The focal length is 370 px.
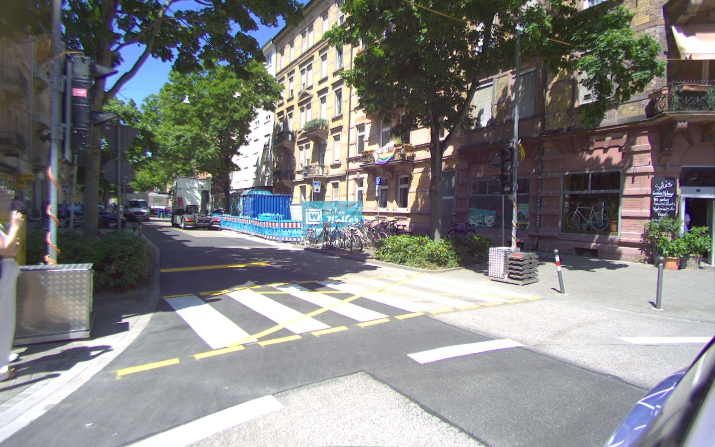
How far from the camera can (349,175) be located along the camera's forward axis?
1005 inches

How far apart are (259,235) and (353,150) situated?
26.4ft

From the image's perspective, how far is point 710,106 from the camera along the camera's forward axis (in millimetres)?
10772

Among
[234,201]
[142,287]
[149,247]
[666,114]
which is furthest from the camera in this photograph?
[234,201]

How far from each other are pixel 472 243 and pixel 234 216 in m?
15.3

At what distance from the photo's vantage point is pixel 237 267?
9.83 m

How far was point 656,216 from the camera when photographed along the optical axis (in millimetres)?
11018

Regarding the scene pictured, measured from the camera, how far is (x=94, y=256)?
6.53 metres

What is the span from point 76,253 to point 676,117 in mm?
15276

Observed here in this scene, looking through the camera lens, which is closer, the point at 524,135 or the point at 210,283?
the point at 210,283

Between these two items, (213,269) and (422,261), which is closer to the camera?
(213,269)

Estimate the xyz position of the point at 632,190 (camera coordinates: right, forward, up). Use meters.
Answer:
(9.01, 11.92, 0.89)

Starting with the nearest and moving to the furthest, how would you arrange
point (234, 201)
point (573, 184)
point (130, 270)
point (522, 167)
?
1. point (130, 270)
2. point (522, 167)
3. point (573, 184)
4. point (234, 201)

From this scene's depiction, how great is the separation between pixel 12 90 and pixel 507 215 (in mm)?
15579

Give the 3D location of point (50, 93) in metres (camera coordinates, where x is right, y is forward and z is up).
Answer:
(-3.58, 4.38, 1.43)

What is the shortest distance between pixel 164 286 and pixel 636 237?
13491 mm

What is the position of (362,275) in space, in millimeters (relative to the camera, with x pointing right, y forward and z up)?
(243, 9377, -1369)

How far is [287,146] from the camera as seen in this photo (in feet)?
111

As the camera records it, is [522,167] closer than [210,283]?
No

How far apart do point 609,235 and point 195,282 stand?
12.8 m

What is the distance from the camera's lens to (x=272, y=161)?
36.6 meters

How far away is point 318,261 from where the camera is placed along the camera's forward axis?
11.9 metres

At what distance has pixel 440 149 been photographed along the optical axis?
1875cm
